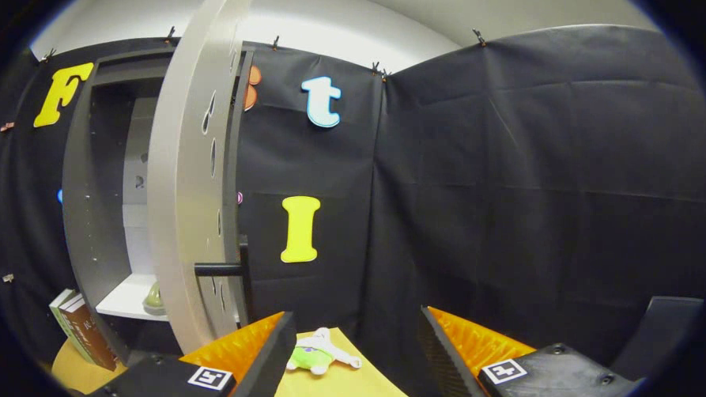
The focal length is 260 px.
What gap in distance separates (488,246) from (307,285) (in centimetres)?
79.5

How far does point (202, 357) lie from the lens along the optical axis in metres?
0.078

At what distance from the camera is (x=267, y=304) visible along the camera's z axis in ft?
3.319

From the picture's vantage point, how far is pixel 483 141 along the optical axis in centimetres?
79.3

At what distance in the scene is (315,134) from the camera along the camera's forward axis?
1.098 m

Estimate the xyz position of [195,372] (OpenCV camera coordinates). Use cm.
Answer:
(-5.7, 7.1, 5.9)

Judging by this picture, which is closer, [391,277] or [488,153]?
[488,153]

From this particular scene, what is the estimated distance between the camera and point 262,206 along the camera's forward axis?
1.002 meters

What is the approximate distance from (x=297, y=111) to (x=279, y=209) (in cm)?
48.8

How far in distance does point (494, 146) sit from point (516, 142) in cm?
8.5

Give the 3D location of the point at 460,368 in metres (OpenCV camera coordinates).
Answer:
(0.042, 0.076, 0.073)

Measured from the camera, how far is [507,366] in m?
0.060

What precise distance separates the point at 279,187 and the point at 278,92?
1.550ft

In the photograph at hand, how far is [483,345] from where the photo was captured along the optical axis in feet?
0.282

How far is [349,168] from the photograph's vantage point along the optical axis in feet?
3.907

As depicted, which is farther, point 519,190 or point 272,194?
point 272,194

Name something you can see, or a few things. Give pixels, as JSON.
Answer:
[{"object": "small plush toy", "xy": [318, 353]}, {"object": "cabinet door", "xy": [191, 172]}, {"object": "white shelf", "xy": [130, 299]}]
